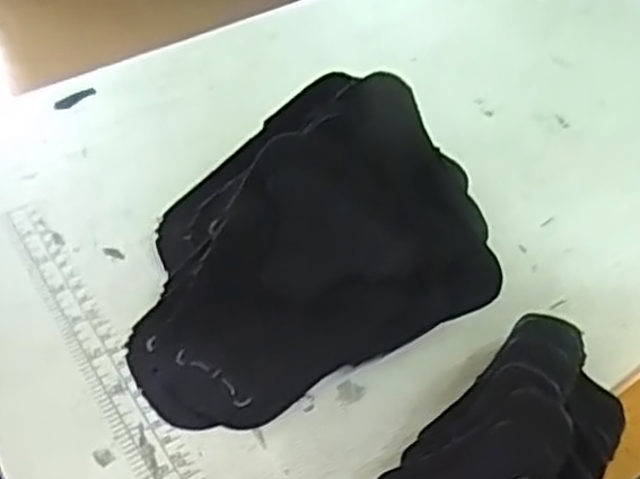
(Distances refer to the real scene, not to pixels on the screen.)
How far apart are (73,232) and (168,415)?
140 millimetres

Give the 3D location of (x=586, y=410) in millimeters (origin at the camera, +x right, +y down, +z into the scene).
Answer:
(108, 69, 309)

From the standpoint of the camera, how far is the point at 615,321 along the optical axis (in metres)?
0.380

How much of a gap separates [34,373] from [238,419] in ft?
0.359

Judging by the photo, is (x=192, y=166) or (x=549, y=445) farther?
(x=192, y=166)

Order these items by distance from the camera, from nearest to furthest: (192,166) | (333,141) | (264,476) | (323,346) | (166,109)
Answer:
(264,476), (323,346), (333,141), (192,166), (166,109)

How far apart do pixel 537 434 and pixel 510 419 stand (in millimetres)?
12

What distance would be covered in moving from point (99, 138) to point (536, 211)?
11.17 inches

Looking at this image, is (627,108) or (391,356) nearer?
(391,356)

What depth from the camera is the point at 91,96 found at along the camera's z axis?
0.548 m

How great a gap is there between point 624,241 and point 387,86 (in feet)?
0.511

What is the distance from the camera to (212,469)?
13.55 inches

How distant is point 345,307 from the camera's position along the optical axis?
38.0cm

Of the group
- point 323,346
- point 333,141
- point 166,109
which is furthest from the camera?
point 166,109

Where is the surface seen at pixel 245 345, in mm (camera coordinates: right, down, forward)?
(-36, 51, 381)

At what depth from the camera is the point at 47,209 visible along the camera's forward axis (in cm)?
47.3

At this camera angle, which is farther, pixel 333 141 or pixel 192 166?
pixel 192 166

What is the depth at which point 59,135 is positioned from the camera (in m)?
0.525

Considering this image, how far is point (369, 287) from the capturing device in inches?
15.01

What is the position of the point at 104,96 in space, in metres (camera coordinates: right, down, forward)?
(-0.148, -0.099, 0.553)

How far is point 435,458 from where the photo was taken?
0.306m

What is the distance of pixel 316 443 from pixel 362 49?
0.309 metres

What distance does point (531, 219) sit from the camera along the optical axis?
1.418ft
